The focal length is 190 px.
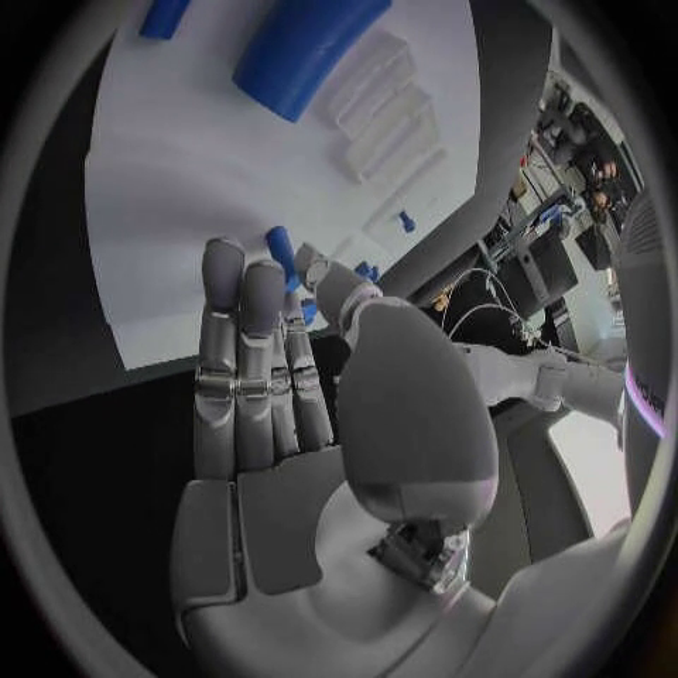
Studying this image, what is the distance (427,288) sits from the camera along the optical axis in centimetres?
132.8

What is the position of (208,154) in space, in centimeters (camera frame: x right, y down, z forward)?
(-6.6, -7.7, 6.9)

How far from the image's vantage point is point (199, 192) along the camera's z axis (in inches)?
3.21

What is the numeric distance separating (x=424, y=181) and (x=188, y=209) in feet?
0.695

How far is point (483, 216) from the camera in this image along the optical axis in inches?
13.38

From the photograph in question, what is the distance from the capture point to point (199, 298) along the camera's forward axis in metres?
0.148

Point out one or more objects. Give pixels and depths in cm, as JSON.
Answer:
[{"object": "small blue peg", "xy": [281, 254], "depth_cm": 12.0}]

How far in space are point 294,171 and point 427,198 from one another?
0.171 metres

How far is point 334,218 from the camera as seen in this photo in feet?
0.535

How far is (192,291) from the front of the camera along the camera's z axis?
13.5 centimetres

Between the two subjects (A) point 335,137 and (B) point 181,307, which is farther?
(B) point 181,307

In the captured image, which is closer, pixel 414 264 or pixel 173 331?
pixel 173 331

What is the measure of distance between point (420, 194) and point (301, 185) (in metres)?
0.142

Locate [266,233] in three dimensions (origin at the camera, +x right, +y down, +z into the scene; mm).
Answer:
(-53, -66, 136)

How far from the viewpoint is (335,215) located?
161mm

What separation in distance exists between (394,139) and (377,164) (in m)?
0.022

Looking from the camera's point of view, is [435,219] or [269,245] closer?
[269,245]

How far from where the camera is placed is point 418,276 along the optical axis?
1.683 ft
